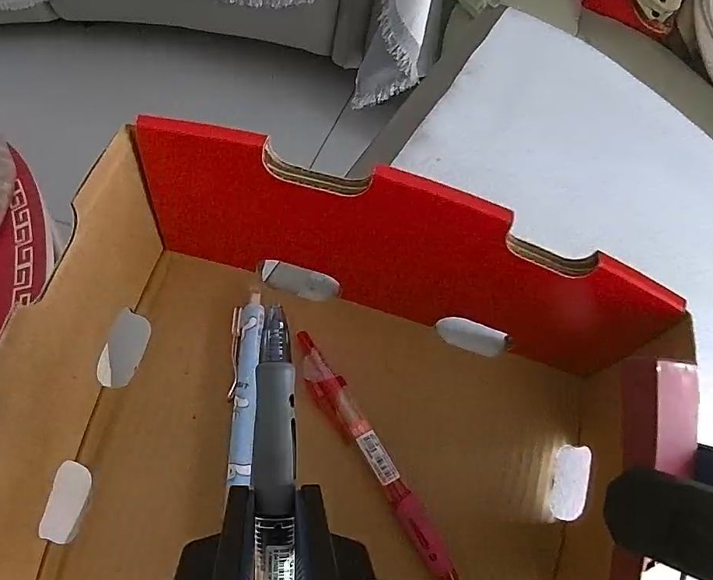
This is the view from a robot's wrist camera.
Please compute the straight-line distance between the spot at column 628, row 169 and the spot at column 582, row 266.
A) 33 cm
B) 22 cm
C) 50 cm
Answer:
B)
What is the Euclidean distance between the spot at column 293, row 138 and the spot at column 298, row 56?
A) 4 cm
B) 2 cm
C) 18 cm
D) 9 cm
Answer:
C)
which one closer to camera, the spot at column 582, row 266 or the spot at column 271, row 53?
A) the spot at column 582, row 266
B) the spot at column 271, row 53
Answer:
A)
Which one is less deep in the scene, the spot at column 628, row 169 or the spot at column 376, row 70?
A) the spot at column 628, row 169
B) the spot at column 376, row 70
Answer:
A)
Tell me the distance from the camera to the spot at column 217, row 67.
A) 172 cm
B) 97 cm
Answer:
B)
From where this photo was taken, how far away is the spot at column 298, row 56?
A) 47 cm
B) 91 cm
C) 25 cm
Answer:
B)
From the camera, how far is the spot at column 293, row 138?
A) 429 cm
B) 207 cm
C) 100 cm
Answer:
C)
